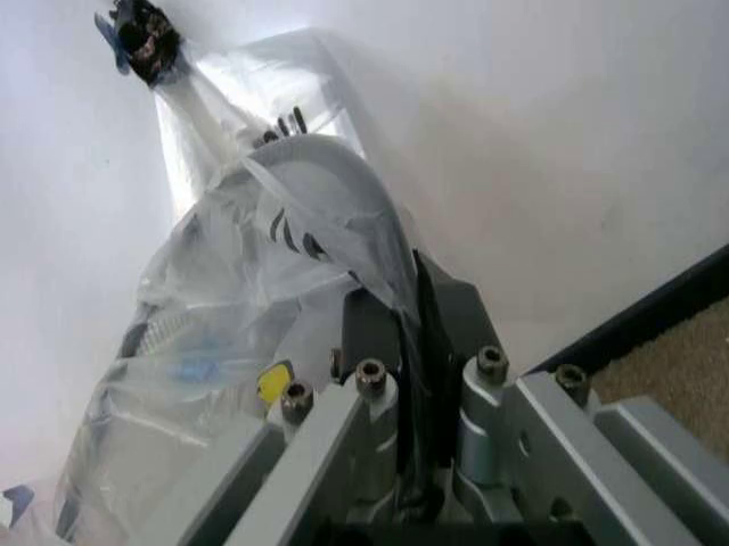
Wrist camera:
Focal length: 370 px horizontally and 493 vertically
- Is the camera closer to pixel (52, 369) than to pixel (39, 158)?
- No
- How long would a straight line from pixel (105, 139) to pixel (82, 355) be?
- 0.266 m
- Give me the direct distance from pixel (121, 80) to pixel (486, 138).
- 0.405 m
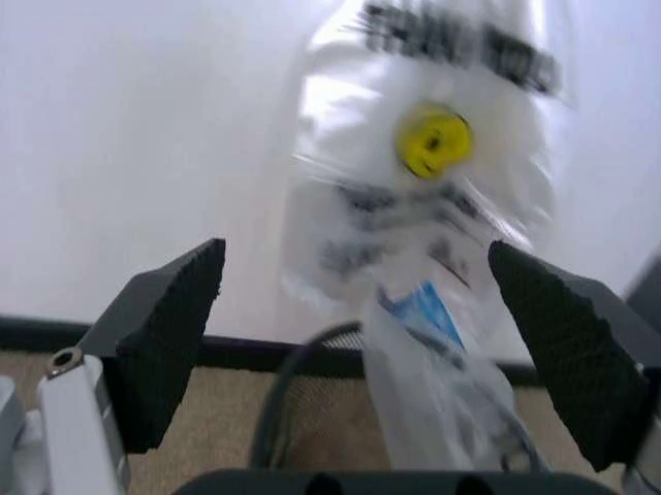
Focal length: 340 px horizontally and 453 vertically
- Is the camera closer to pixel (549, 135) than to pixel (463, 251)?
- Yes
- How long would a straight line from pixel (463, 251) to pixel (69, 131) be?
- 0.482 m
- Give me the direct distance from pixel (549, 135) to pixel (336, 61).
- 0.233 m
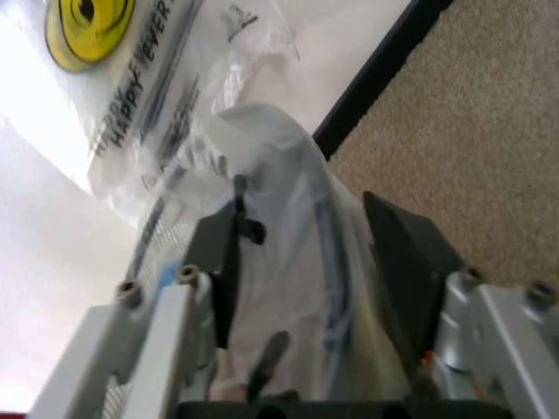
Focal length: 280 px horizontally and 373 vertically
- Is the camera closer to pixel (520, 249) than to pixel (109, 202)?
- Yes
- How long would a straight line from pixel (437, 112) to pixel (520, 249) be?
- 0.164 m
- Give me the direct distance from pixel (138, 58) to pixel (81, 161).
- 0.118 m
